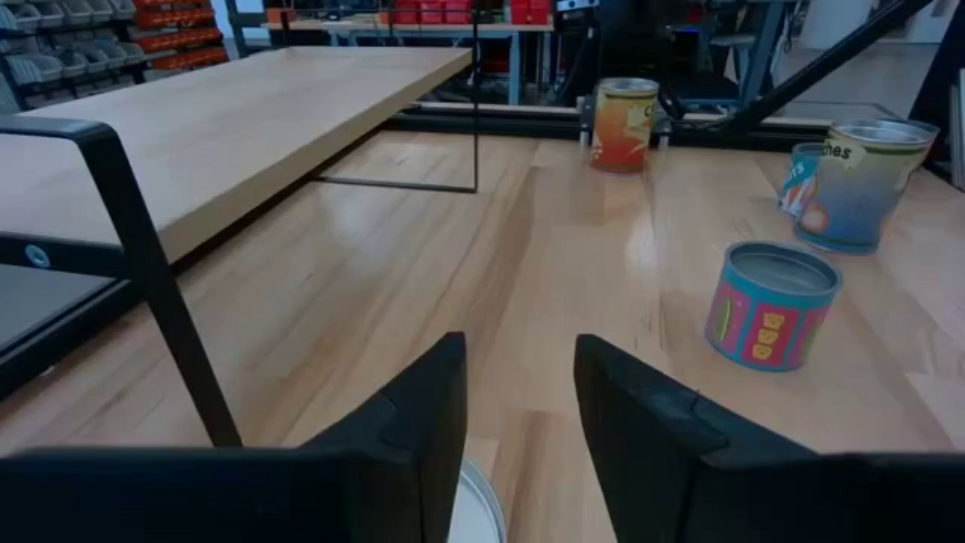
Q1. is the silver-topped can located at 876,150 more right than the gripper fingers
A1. Yes

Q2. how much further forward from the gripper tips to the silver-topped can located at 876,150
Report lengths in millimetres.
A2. 293 mm

